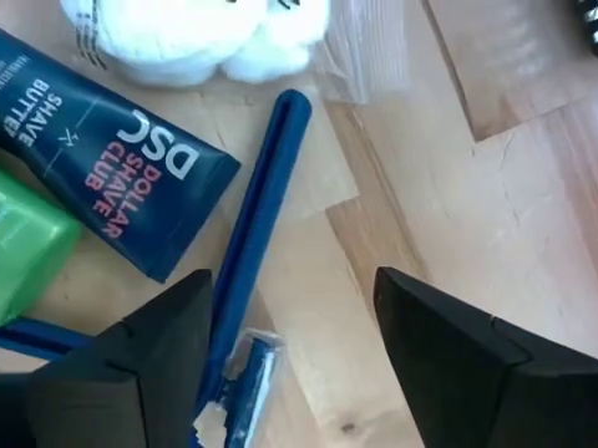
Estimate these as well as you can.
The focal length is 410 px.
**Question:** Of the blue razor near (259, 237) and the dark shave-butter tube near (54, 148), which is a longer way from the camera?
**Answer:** the blue razor

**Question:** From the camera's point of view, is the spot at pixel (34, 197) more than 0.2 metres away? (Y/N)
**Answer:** N

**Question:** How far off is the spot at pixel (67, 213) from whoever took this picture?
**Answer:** 0.109 metres

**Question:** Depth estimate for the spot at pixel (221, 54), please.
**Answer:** 0.111 metres

